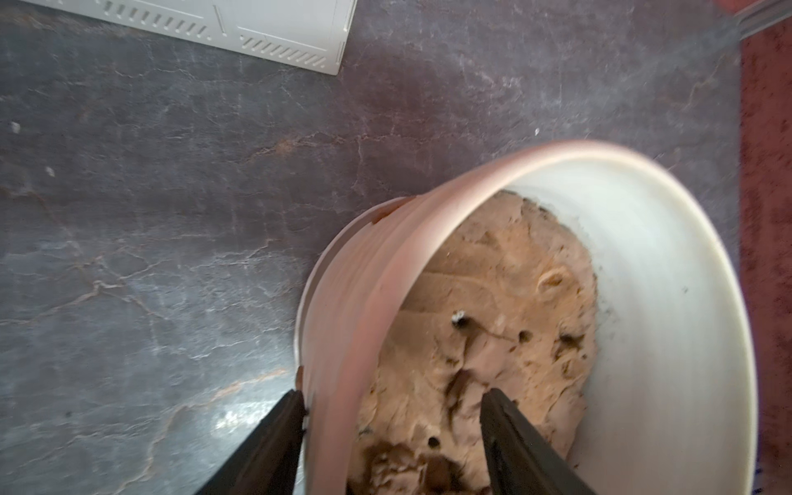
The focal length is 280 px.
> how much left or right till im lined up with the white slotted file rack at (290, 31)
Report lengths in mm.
left by 72
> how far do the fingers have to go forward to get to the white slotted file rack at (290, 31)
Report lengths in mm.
175
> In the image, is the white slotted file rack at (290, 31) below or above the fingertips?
above
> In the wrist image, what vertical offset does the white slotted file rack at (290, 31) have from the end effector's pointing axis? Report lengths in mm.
up by 126
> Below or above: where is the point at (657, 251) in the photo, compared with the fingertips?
above
